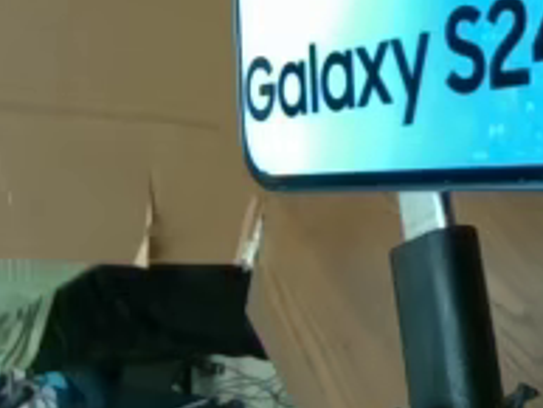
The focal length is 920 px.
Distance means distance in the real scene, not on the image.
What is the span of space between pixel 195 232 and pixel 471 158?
34.54 inches

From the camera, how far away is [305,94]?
0.118m

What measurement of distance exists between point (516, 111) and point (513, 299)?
0.458 metres

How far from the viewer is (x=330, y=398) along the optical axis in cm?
77.7

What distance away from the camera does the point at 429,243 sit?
99 mm

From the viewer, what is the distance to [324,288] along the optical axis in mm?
797

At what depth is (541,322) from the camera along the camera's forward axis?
1.620 ft

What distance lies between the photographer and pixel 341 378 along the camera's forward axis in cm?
75.4

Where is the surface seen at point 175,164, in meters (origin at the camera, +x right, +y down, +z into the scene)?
(-0.086, -0.039, 0.926)

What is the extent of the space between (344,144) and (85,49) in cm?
76.4

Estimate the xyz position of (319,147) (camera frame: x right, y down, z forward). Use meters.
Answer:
(0.006, -0.007, 0.115)

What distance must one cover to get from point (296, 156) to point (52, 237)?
80.7 cm

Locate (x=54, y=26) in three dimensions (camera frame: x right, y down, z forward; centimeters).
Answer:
(-17.8, -15.2, 82.6)

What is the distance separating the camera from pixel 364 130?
0.107 m

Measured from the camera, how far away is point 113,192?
911 mm

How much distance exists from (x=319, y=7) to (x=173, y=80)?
78.7 centimetres

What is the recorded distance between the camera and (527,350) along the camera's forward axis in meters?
0.505
